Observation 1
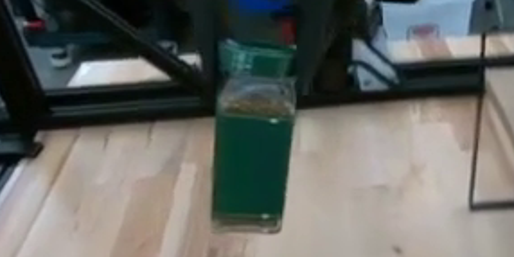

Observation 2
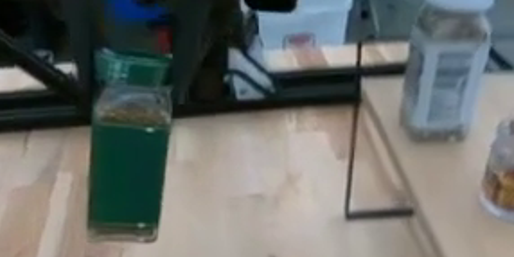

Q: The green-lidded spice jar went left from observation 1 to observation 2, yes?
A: yes
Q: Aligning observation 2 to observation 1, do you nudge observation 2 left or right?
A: right
